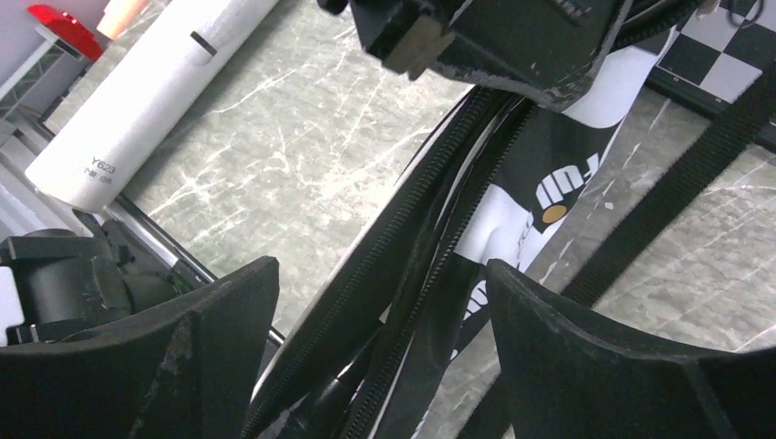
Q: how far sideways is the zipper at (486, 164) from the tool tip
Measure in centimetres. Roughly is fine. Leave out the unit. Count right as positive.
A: 4
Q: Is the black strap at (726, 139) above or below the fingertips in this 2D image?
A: above
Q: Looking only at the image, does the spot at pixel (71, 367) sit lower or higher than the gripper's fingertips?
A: lower
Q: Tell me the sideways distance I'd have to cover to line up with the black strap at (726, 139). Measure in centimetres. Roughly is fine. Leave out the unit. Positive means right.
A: 28
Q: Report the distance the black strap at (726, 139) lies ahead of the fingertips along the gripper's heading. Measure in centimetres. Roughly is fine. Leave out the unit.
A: 18
